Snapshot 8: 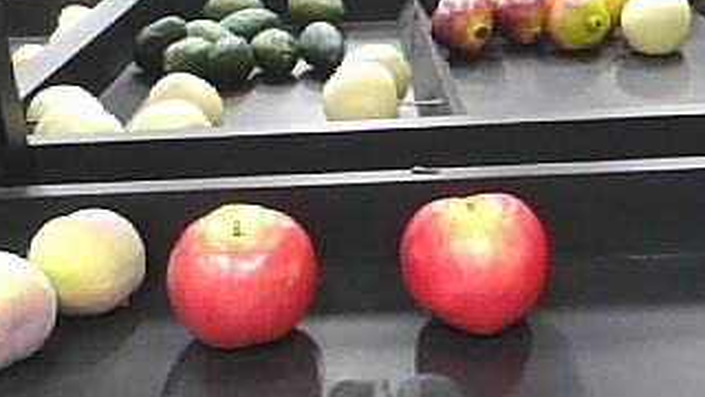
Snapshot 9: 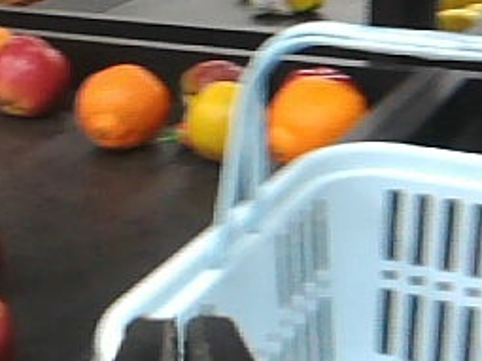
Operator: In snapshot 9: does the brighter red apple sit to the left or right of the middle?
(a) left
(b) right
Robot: a
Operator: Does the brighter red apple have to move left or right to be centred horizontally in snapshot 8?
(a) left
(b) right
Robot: b
